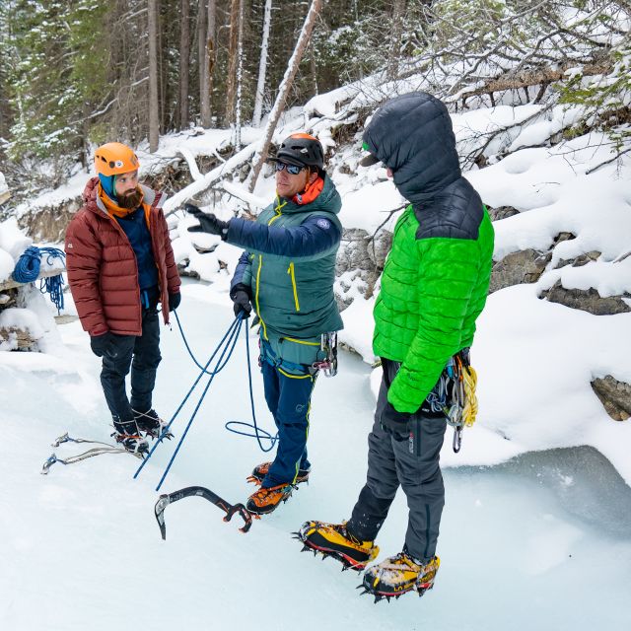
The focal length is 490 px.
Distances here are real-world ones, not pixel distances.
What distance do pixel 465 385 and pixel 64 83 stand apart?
23227mm

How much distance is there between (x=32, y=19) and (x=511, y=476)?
25.1 m

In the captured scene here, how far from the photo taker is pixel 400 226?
6.61ft

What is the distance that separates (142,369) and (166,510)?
1.26m

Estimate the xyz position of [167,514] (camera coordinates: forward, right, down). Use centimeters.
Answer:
(239, -72, 97)

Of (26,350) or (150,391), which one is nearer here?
(150,391)

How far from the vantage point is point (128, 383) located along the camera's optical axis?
4.67 meters

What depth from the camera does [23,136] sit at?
19.4m

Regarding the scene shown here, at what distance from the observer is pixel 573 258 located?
441cm

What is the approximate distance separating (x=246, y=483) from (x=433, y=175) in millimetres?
2333

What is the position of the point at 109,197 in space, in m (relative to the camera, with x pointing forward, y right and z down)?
(2.92, -1.22, -0.70)

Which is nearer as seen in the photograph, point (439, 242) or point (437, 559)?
point (439, 242)

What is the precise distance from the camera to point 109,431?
11.8 ft

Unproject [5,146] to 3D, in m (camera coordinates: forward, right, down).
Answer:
(22.36, -14.13, -7.70)

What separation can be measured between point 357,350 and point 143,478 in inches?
138

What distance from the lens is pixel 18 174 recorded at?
21.1 meters

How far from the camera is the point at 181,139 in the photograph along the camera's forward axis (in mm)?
18984

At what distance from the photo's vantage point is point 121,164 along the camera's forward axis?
2.83 metres

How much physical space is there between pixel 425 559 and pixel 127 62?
2161 cm

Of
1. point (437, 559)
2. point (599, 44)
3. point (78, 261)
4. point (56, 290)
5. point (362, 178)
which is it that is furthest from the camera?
point (362, 178)

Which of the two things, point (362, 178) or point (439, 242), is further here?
point (362, 178)

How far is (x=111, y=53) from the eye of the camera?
18141 millimetres

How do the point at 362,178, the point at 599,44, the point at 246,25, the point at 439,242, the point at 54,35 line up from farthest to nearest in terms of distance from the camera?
the point at 54,35 → the point at 246,25 → the point at 362,178 → the point at 599,44 → the point at 439,242
